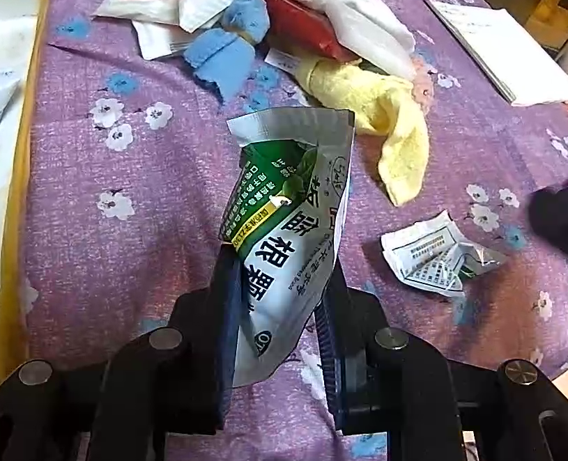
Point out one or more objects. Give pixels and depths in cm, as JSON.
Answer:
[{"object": "crumpled white packet", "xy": [433, 259], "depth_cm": 25.8}, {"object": "yellow cloth", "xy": [385, 118], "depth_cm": 28.0}, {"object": "red packet", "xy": [304, 21], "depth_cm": 27.8}, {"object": "white notebook", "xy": [503, 49], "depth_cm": 45.7}, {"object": "blue cloth", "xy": [228, 45], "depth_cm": 26.4}, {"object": "purple flowered tablecloth", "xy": [113, 118], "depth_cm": 24.8}]

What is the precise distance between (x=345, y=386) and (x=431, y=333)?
0.575ft

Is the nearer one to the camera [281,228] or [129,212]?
[281,228]

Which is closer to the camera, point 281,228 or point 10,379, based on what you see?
point 10,379

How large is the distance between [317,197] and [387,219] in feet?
0.573

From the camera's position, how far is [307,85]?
0.981 ft

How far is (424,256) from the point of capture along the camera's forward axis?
0.258 m

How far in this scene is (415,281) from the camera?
0.244 meters

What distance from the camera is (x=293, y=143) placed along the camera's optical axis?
0.392 ft

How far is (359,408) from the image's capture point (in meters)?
0.073

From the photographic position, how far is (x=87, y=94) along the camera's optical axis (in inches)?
9.88

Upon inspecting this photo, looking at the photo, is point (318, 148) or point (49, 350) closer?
point (318, 148)

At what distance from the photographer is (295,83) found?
0.313m

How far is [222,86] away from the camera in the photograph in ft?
0.869

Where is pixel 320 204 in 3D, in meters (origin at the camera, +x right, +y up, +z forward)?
(0.010, 0.007, 0.111)

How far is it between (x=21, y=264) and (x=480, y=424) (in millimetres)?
206

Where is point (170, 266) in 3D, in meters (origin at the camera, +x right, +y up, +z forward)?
(-0.058, -0.019, 0.215)

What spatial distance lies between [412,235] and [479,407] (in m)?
0.203
